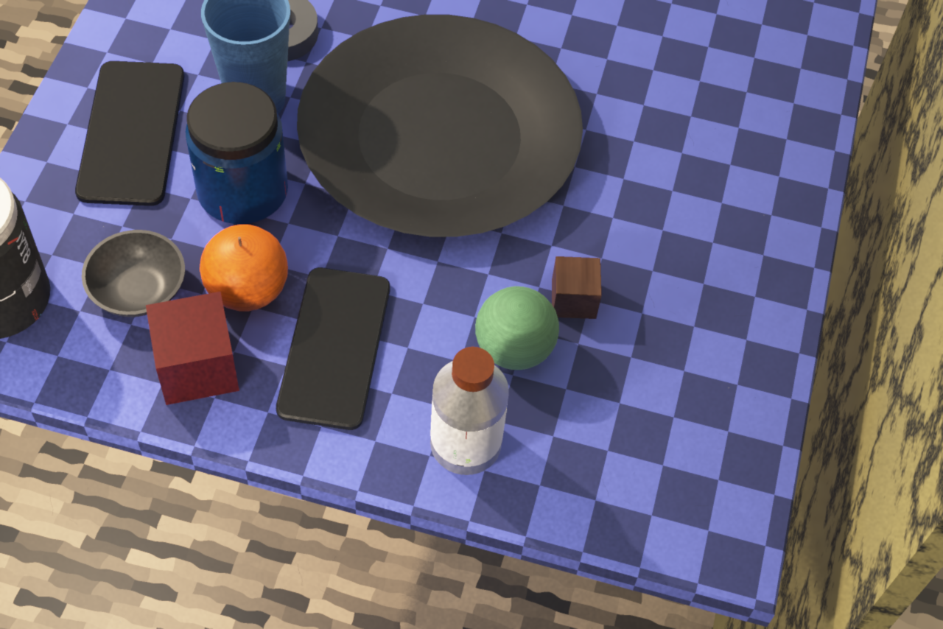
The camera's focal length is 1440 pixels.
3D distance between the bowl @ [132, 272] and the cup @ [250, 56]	20 cm
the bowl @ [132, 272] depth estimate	119 cm
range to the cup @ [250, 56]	120 cm
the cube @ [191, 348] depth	109 cm
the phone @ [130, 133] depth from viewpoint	126 cm
